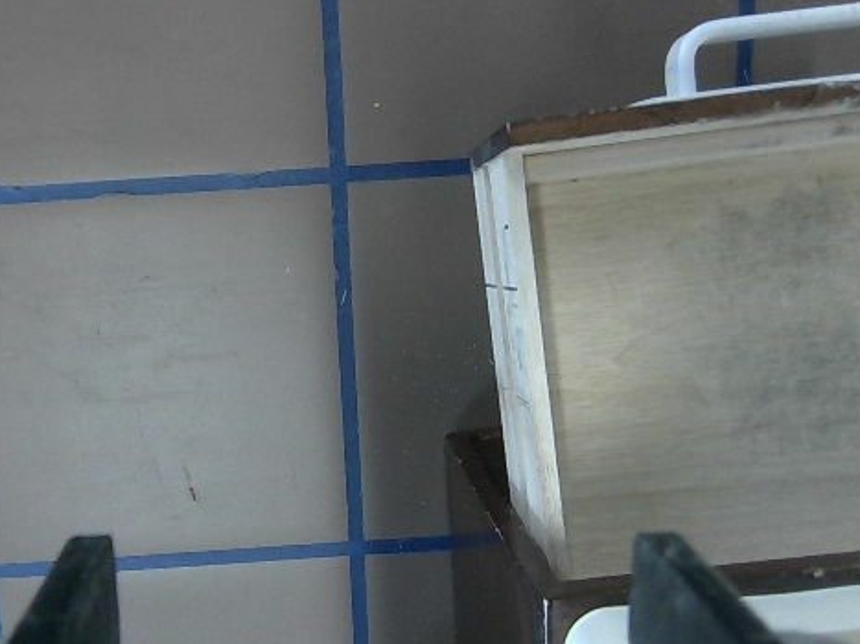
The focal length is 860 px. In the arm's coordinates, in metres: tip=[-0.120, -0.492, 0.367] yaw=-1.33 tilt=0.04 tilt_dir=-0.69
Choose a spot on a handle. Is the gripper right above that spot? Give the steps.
Handle: pixel (859, 13)
Going straight down, the gripper lands at: (325, 286)
Gap right in the picture: about 0.224 m
Gap up in the picture: about 0.130 m
Picture right, in the arm's axes = (cos(yaw), sin(yaw)) = (cos(-1.33), sin(-1.33)) = (0.238, -0.971)
Picture up, in the arm's axes = (-sin(yaw), cos(yaw)) = (0.971, 0.238)
Move = gap right * picture right + gap up * picture up = 0.224 * (0.238, -0.971) + 0.130 * (0.971, 0.238) = (0.180, -0.187) m
Target = tip + move = (-0.120, -0.492) + (0.180, -0.187) = (0.060, -0.679) m
Length of the move = sqrt(0.180^2 + (-0.187)^2) = 0.260 m
Lined up (within 0.02 m)? 0.260 >= 0.02, so no
